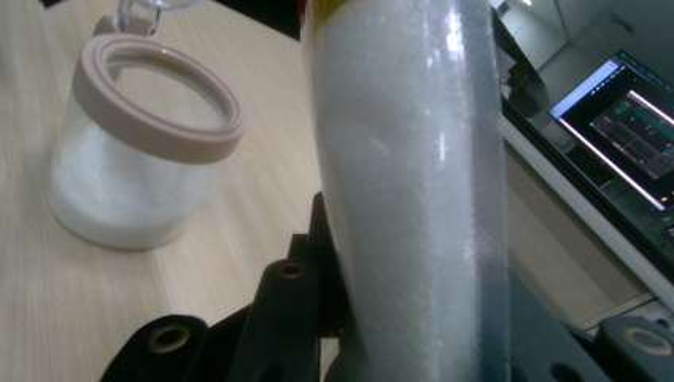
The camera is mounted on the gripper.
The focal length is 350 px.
Query: Work out whether the surface at (148, 101) or the surface at (18, 34) is the more distant one.
Result: Probably the surface at (18, 34).
Query: How far from the camera would you say the surface at (94, 236) is? No need to be exact.
Result: That's 186 mm.
Query: Checking: how far is the surface at (517, 198) from my camera right now? No need to be exact.
Result: That's 1268 mm.
Query: Which one is closer up, the surface at (522, 161) or the surface at (164, 16)?
Result: The surface at (164, 16) sits closer.
